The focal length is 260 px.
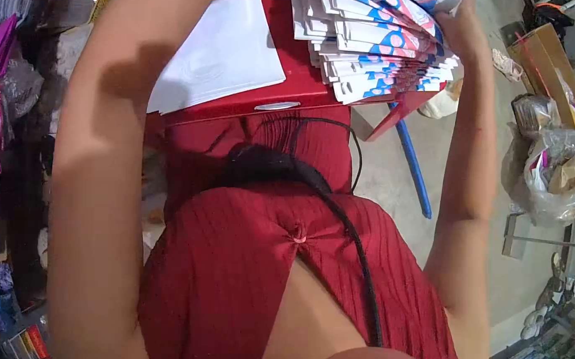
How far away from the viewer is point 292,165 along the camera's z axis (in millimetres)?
449

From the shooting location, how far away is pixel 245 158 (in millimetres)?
458

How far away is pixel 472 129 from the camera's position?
0.25 metres

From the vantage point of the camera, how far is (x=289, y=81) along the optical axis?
37.6cm

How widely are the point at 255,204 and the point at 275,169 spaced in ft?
0.76

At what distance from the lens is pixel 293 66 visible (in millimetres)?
374

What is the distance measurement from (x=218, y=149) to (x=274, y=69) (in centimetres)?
18.7

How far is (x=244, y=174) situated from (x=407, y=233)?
69.4cm

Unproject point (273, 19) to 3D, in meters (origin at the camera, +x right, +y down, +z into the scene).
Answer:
(-0.029, -0.268, 0.373)

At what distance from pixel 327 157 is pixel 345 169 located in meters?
0.05

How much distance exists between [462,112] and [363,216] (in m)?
0.20

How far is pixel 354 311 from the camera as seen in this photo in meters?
0.16

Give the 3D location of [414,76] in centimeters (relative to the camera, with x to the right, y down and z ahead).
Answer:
(20.0, -16.5, 35.1)

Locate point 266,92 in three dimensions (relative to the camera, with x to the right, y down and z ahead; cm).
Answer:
(-3.4, -13.5, 38.3)

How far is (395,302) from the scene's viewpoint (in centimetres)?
16.6

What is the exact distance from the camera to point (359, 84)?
34.9 cm

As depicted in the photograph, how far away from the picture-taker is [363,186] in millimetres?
873
